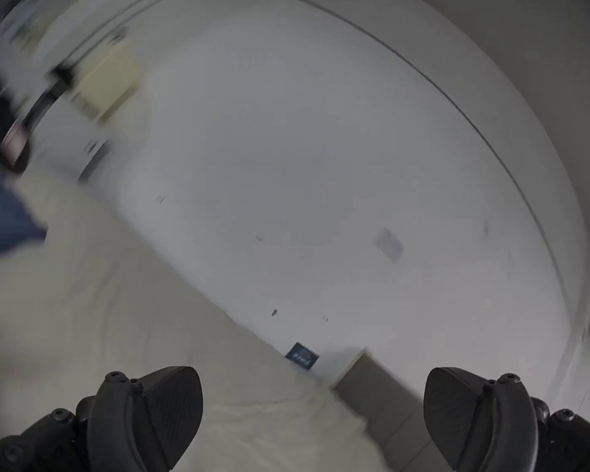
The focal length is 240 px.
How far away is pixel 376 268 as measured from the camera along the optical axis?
1.459 m

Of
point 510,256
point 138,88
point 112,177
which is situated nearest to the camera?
point 112,177

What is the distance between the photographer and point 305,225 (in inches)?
56.09

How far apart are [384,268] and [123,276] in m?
1.420

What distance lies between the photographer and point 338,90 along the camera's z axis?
1587 millimetres

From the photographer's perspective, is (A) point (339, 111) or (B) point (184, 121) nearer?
(B) point (184, 121)

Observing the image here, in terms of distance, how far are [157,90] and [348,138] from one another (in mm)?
1473

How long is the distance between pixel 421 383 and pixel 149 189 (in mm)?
2343

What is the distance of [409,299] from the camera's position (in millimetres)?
1455

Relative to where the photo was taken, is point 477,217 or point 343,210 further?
point 477,217

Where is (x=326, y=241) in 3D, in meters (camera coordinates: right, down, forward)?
(0.192, 0.032, 1.432)

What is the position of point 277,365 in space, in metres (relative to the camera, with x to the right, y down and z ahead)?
(-0.095, 0.635, 1.042)

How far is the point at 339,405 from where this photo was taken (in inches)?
38.64

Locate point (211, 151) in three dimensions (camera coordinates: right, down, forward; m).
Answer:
(-0.527, -0.540, 1.392)

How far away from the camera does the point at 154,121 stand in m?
1.357

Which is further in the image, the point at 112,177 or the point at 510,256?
the point at 510,256

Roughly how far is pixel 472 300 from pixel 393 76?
2.048m

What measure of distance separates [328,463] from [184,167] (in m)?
1.610

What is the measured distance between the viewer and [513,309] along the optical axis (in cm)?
155.3

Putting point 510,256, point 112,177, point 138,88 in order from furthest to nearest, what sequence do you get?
1. point 510,256
2. point 138,88
3. point 112,177

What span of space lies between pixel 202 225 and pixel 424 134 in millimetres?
1799

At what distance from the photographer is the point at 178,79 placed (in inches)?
55.82

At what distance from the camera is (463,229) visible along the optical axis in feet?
5.182
